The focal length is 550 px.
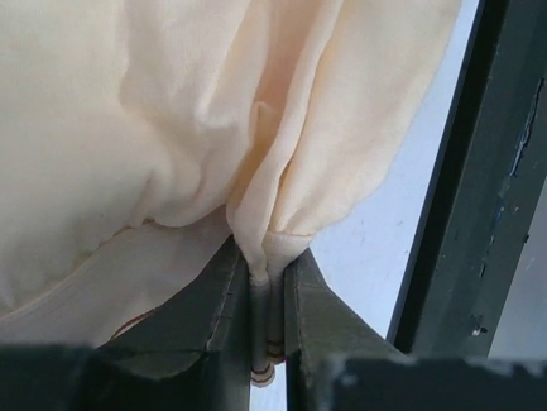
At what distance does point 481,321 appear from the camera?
1.255 feet

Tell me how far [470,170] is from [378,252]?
8.3 centimetres

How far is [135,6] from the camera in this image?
0.406 feet

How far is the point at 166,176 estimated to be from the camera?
0.141m

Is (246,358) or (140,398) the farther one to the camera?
(246,358)

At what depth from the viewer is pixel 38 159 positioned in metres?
0.120

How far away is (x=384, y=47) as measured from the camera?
148 millimetres

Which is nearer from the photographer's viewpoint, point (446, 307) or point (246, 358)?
point (246, 358)

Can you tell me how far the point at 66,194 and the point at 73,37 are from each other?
0.034m

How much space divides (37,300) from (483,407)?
122 mm

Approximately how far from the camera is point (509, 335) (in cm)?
45.3

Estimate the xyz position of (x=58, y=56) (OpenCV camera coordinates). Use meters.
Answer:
(-0.046, -0.032, 0.116)

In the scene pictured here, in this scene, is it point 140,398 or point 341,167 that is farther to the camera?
point 341,167

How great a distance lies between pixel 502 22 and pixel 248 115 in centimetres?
18.1

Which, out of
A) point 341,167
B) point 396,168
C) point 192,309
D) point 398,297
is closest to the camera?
point 192,309

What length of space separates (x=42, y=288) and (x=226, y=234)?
0.166 ft

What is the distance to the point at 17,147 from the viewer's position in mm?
116

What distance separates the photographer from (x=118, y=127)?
0.130 metres

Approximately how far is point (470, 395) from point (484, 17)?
275 mm

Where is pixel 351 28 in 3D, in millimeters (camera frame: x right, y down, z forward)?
(21, -48, 145)

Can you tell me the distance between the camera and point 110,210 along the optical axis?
13.5 centimetres

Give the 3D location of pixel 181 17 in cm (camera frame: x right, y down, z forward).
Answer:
(-2.2, -4.5, 13.0)

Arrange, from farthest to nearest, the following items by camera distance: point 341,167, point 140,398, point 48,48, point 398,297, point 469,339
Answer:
1. point 469,339
2. point 398,297
3. point 341,167
4. point 48,48
5. point 140,398
